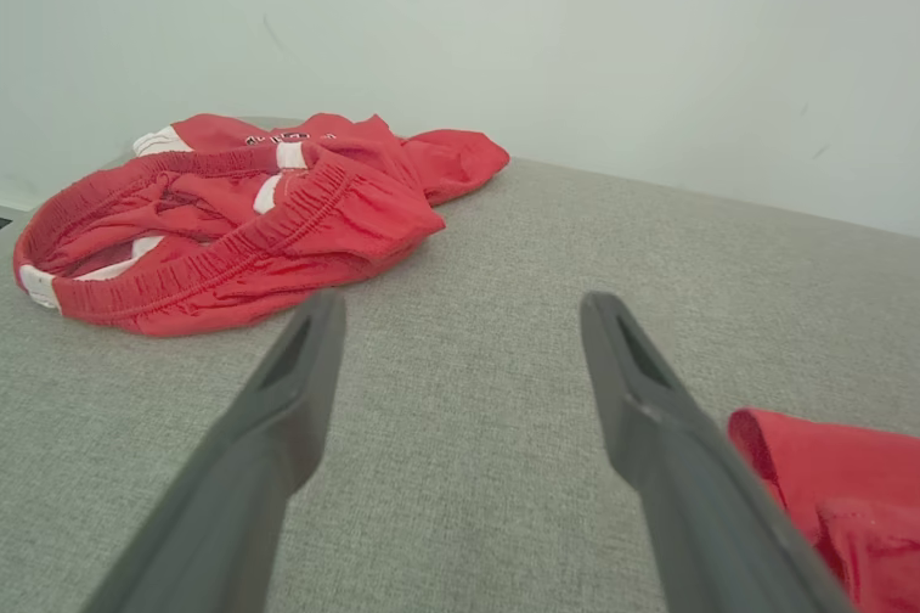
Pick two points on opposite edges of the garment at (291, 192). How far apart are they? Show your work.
Physical size ≈ 27.3 cm
Endpoints: (28, 294), (454, 130)
Size in the image = sqrt((454 - 28)^2 + (294 - 130)^2) = 456 px
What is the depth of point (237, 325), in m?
0.253
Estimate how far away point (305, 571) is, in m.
0.182
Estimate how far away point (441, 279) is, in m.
0.297
